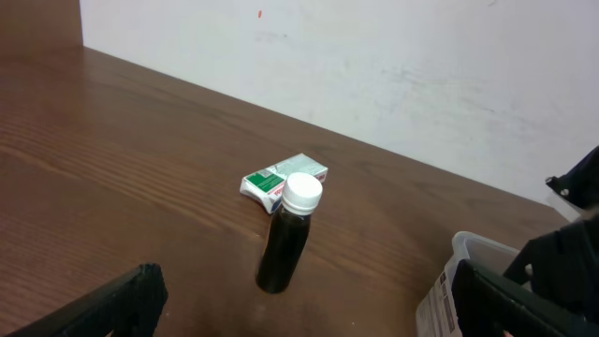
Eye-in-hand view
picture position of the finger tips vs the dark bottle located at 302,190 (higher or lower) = lower
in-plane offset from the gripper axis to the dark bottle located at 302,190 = right 0.1cm, then down 4.4cm
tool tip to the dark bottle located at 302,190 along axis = 12.9cm
